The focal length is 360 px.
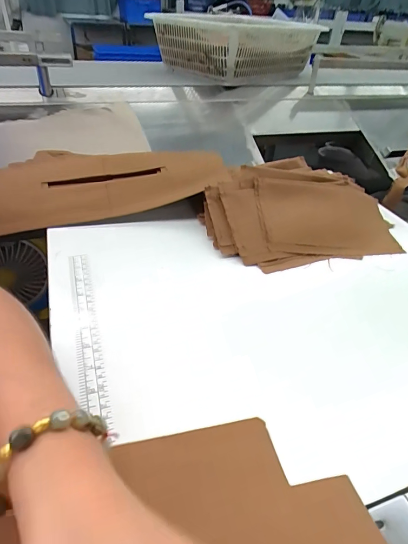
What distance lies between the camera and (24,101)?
77.2 centimetres

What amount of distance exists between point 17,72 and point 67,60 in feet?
0.355

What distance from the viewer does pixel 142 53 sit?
222.0 centimetres

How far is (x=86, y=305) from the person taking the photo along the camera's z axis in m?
0.501

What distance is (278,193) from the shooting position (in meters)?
0.498

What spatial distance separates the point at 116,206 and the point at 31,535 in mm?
412

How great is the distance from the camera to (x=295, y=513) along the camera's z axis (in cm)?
23.6

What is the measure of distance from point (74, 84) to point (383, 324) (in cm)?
80.0

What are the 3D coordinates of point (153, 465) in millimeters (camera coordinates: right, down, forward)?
(-37, 140, 259)

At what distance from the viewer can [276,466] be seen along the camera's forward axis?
264mm

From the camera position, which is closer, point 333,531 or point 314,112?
point 333,531

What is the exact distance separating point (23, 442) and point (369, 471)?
1.553 feet

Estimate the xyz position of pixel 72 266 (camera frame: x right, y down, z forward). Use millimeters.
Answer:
(-168, -7, 457)

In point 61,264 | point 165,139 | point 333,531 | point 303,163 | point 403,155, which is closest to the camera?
point 333,531

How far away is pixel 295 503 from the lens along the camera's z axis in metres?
0.242

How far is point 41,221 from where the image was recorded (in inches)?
19.24

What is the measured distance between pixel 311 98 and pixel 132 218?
0.790 meters

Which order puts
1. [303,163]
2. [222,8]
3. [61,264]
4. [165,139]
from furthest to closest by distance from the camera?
[222,8]
[165,139]
[303,163]
[61,264]

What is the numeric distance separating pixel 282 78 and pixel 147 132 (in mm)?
461

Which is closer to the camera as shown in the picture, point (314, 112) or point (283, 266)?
point (283, 266)

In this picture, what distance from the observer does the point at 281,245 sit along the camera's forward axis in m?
0.466

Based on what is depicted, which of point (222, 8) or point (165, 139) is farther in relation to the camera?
point (222, 8)

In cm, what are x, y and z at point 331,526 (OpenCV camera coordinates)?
(8.3, 16.5, 23.2)
